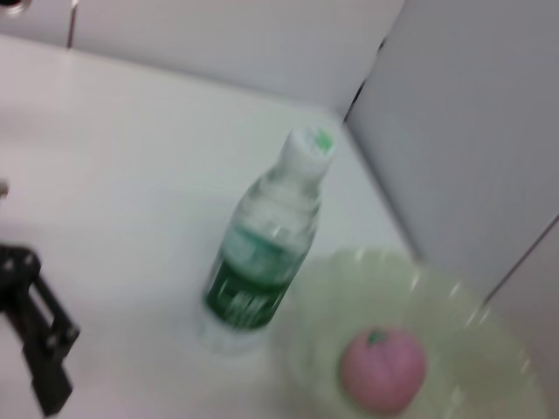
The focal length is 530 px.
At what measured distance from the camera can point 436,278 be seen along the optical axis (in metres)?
0.482

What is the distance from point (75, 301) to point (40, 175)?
0.476 feet

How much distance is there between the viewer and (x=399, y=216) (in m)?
0.647

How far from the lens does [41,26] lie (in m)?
0.651

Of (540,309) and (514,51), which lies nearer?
(540,309)

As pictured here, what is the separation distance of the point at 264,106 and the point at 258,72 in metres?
0.052

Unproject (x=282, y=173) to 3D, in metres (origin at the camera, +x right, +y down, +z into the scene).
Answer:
(-0.002, -0.024, 0.330)

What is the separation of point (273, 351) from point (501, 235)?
0.239m

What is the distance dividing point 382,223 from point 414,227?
0.037 meters

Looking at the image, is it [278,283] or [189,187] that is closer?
[278,283]

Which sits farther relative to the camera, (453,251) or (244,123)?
(244,123)

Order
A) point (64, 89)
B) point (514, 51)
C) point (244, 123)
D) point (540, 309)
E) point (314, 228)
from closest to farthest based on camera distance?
1. point (314, 228)
2. point (540, 309)
3. point (514, 51)
4. point (64, 89)
5. point (244, 123)

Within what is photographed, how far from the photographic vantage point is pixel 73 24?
657 mm

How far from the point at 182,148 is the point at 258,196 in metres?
0.272

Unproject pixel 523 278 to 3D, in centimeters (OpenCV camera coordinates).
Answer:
(20.7, 5.8, 46.3)

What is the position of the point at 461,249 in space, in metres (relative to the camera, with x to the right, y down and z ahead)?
(0.179, 0.039, 0.540)

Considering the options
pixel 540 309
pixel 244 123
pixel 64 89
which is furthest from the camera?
pixel 244 123

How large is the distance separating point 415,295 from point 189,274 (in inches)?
7.98

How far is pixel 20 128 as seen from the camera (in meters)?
0.515

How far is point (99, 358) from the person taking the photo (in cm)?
36.4

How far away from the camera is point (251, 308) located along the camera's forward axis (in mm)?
374

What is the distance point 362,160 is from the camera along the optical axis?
2.371ft

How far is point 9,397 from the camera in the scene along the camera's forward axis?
1.059 feet
